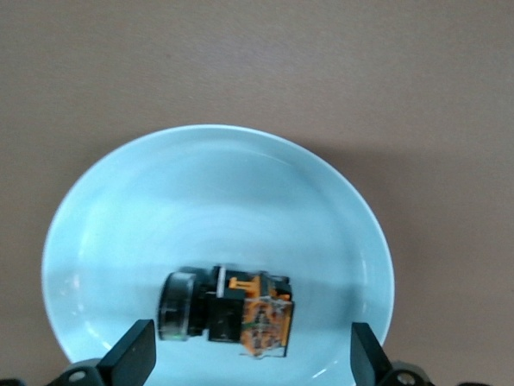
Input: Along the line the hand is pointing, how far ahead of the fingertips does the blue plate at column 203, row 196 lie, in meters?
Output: 0.022
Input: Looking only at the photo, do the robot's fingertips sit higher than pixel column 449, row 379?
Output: yes
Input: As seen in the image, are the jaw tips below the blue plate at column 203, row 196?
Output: yes
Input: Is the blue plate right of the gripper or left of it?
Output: left
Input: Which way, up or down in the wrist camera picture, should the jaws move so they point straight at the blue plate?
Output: up
